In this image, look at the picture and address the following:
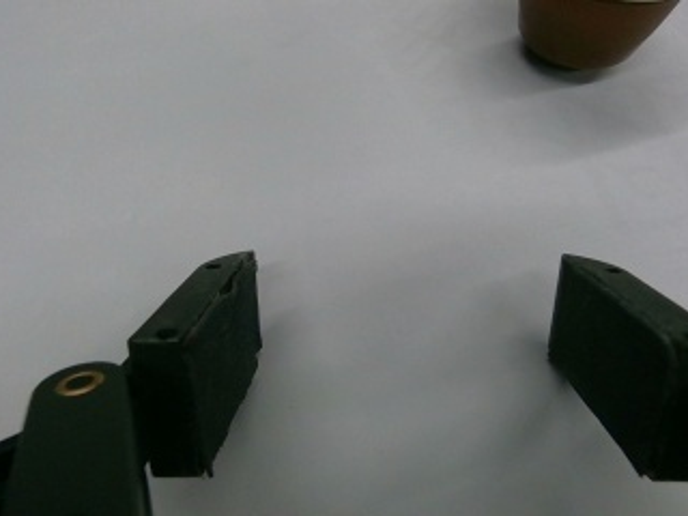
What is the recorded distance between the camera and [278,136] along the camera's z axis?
19.2cm

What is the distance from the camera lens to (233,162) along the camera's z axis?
0.188 m

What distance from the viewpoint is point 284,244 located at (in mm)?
169

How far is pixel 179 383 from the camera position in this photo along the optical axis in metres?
0.073

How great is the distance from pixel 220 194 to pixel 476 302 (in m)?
0.103

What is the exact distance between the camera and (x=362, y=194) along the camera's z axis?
0.582ft

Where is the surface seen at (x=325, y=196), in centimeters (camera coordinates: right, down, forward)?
(-0.7, -2.3, 17.9)

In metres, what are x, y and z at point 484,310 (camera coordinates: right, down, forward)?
(0.048, 0.018, 0.157)

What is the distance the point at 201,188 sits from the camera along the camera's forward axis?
18.1cm

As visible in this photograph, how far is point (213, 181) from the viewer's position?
182 millimetres

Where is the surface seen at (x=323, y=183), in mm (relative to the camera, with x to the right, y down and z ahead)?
(-8, -29, 180)

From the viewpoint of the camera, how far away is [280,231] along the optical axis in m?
0.172

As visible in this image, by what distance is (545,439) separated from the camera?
0.135 meters

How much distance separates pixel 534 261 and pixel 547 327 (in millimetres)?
27
